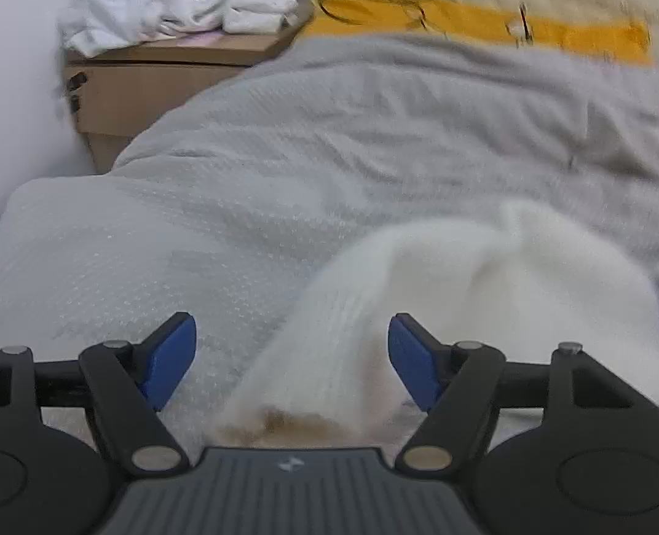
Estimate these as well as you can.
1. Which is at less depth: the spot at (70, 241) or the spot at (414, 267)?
spot at (414, 267)
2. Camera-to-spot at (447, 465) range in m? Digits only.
0.063
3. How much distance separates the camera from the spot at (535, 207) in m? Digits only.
0.292
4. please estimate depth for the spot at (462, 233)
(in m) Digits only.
0.205
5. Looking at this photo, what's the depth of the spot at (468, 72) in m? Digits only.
0.489
